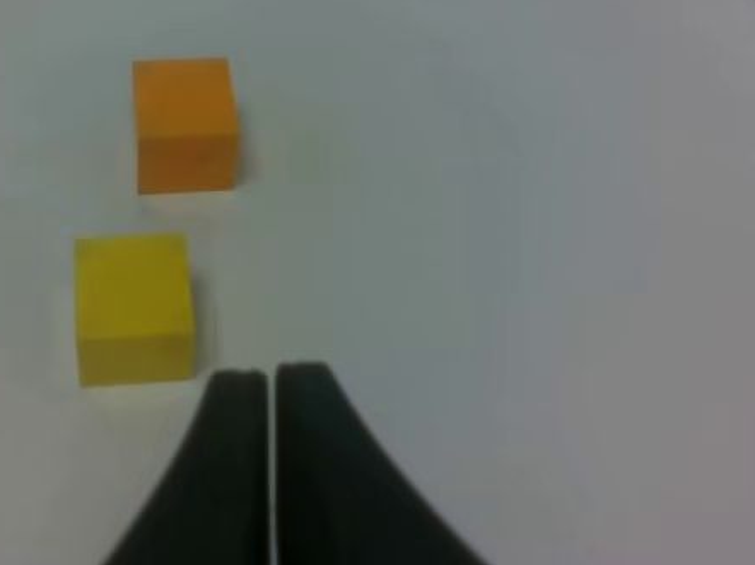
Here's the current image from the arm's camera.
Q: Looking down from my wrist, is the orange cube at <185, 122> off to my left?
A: yes
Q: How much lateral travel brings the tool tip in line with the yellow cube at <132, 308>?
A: 2.9 centimetres left
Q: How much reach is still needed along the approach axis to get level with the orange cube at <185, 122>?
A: 28.5 centimetres
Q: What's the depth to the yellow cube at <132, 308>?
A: 35.7 centimetres
